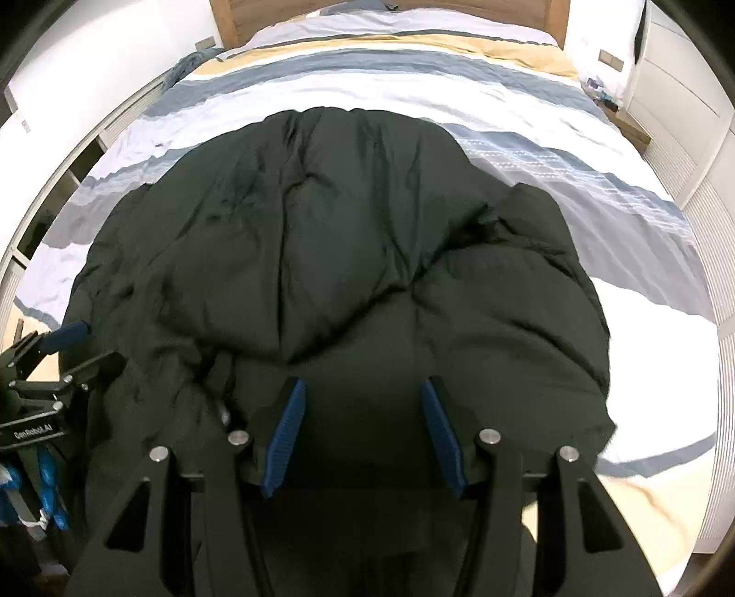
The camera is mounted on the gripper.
Which one is closer to the lens, the spot at pixel (x=535, y=444) or the spot at pixel (x=496, y=275), in this image? spot at pixel (x=535, y=444)
Depth to the spot at pixel (x=491, y=113), please. Report lengths in centimeters. Number only. 37.0
In three-dimensional space, how far apart are the spot at pixel (x=390, y=433) and the spot at pixel (x=535, y=444) in centimeters? Number only. 6.9
